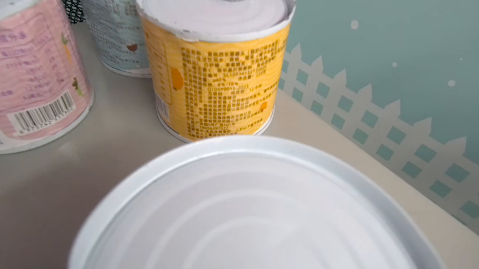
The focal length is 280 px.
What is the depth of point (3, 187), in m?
0.129
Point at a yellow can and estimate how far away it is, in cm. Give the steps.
Location: (216, 11)
Endpoints: (148, 56), (286, 41)
Size in pixels = √((286 - 148)² + (56 - 41)²) = 139 px
Physical size ≈ 6.4 cm
Distance from the camera = focal length · physical size / size in pixels = 280 · 6.4 / 139 = 12.9 cm
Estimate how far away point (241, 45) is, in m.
0.114
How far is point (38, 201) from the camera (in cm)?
12.6
